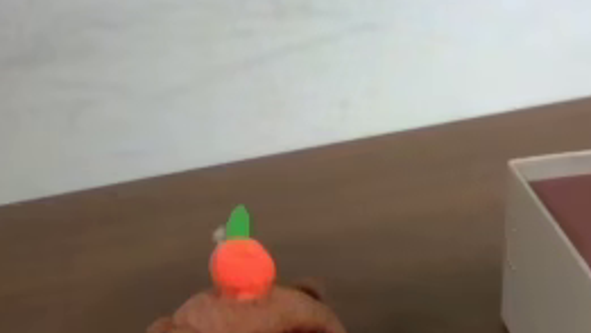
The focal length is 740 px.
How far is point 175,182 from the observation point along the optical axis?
60.8 cm

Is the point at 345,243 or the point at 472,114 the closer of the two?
the point at 345,243

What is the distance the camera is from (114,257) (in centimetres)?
50.6

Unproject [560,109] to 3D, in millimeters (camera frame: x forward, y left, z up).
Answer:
(652, -222, 46)

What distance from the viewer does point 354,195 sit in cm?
54.9

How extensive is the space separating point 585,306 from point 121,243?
1.099 feet

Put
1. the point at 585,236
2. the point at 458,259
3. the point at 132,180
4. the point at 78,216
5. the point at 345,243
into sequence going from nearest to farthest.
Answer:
the point at 585,236 < the point at 458,259 < the point at 345,243 < the point at 78,216 < the point at 132,180

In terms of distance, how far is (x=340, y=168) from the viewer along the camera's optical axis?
59.4 cm

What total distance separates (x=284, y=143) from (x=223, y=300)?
399mm

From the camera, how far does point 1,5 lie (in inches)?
21.81

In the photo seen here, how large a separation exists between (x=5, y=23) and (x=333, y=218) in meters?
0.291

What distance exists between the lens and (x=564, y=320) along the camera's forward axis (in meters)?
0.307

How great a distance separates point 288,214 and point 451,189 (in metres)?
0.117

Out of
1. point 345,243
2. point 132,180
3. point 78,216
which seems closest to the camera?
point 345,243

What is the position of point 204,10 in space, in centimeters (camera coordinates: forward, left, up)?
(58.4, 7.2, 12.0)

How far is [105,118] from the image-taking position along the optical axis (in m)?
0.600

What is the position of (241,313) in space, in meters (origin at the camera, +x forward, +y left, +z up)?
(0.239, 0.018, -0.049)

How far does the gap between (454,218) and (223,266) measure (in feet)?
0.934

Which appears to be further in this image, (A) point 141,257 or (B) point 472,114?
(B) point 472,114

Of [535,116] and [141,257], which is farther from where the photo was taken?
[535,116]

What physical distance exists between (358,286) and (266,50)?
0.791 ft

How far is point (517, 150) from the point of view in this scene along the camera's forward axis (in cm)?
58.7

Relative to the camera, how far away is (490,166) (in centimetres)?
56.7
